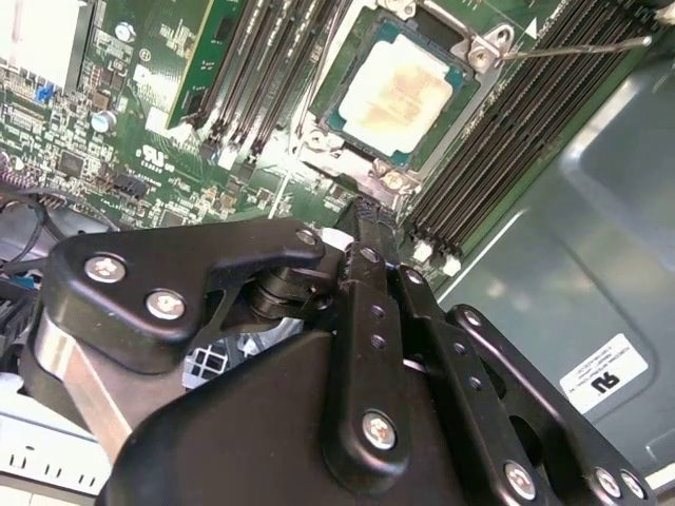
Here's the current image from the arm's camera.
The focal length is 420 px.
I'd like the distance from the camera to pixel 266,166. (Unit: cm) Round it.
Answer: 22 centimetres.
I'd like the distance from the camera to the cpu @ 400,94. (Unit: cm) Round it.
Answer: 19 centimetres.
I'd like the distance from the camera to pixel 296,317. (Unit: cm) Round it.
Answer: 11 centimetres.
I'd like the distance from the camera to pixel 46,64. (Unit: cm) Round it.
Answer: 19 centimetres.
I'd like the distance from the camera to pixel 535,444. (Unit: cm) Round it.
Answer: 9 centimetres.
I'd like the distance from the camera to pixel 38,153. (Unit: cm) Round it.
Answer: 22 centimetres.
